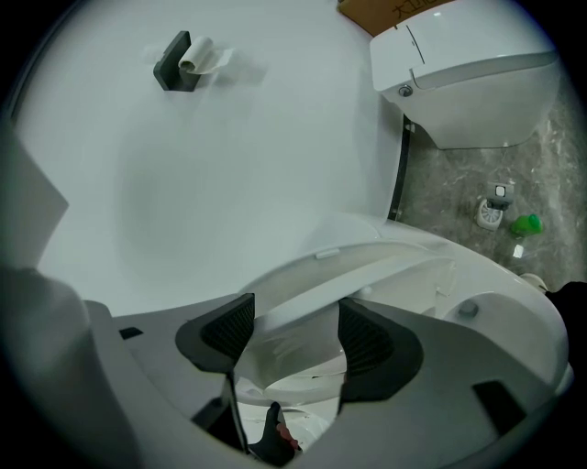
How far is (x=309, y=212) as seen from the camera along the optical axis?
0.478 metres

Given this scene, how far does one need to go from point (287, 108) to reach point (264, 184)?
0.257 meters

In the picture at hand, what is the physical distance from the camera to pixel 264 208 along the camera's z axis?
1.365 ft

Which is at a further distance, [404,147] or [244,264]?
[404,147]

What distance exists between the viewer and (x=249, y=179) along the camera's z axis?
0.376 meters

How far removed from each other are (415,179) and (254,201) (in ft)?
2.687

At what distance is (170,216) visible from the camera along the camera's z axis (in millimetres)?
313

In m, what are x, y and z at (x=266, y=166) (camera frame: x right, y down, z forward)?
(-0.084, -0.188, 0.383)

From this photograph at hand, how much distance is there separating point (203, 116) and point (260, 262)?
48.0 centimetres

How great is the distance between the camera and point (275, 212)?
43.3cm

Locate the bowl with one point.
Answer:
[293,376]

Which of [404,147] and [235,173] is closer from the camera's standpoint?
[235,173]

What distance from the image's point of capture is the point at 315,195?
46.9cm

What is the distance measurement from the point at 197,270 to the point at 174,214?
18.7 centimetres

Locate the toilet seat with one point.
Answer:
(367, 276)

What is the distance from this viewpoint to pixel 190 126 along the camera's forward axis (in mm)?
269

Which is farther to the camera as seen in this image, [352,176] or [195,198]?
[352,176]

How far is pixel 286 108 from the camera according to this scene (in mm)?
349

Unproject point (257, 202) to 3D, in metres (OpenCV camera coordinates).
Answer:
(-0.113, -0.081, 0.403)
